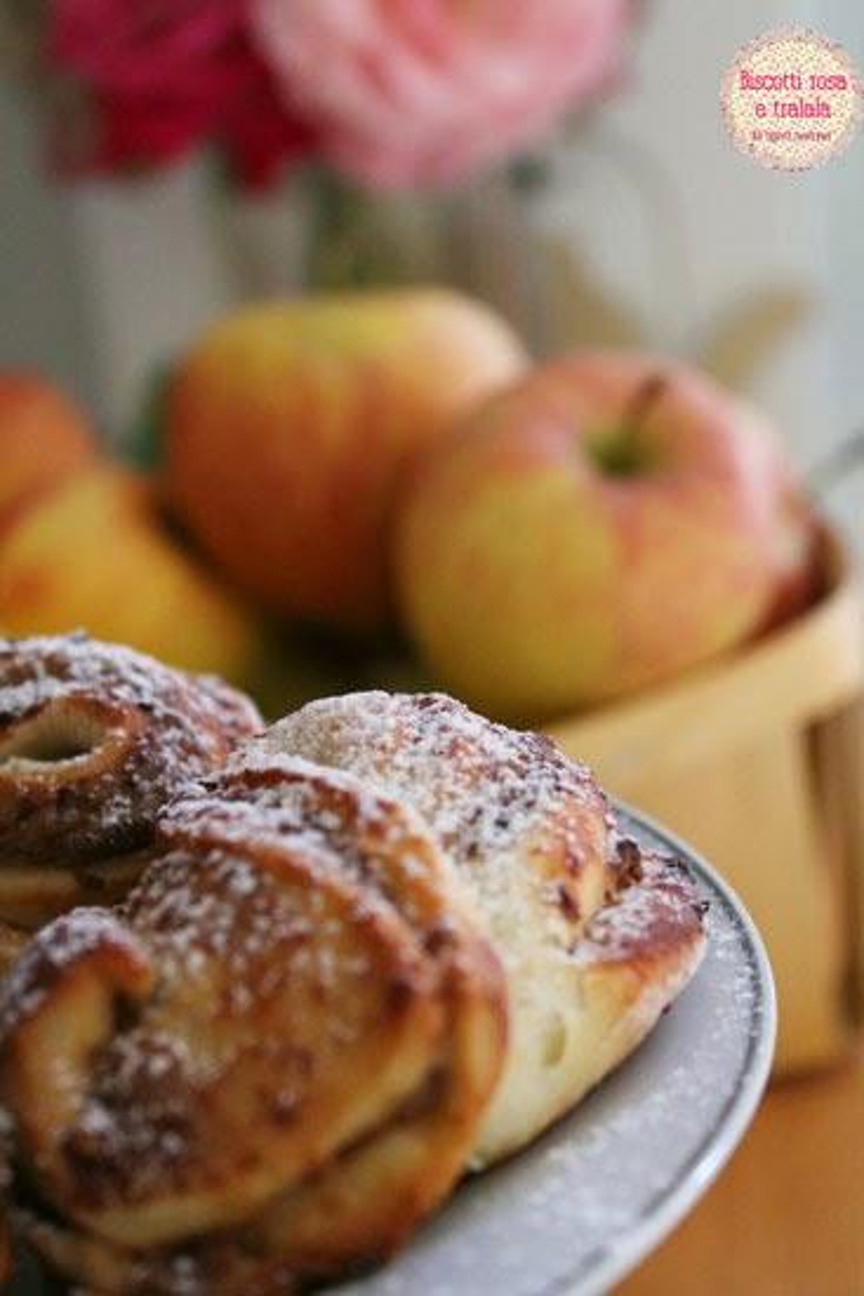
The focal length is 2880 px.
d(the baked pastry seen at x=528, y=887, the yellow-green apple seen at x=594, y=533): 214 millimetres
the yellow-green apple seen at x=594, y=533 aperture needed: 83 millimetres
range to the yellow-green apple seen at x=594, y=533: 581 millimetres
